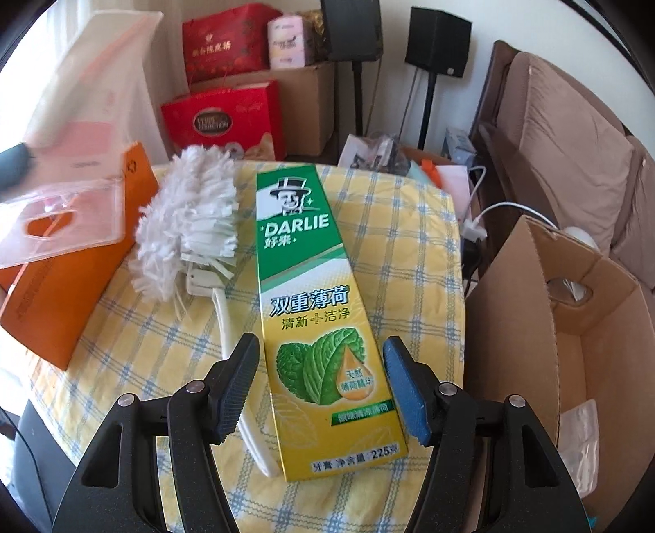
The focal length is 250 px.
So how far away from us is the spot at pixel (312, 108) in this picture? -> 54.6 cm
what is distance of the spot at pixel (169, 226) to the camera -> 16.4 cm
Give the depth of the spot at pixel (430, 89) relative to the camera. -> 60.2 cm
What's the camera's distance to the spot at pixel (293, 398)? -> 10.2 cm
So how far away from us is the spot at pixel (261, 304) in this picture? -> 13.4 cm
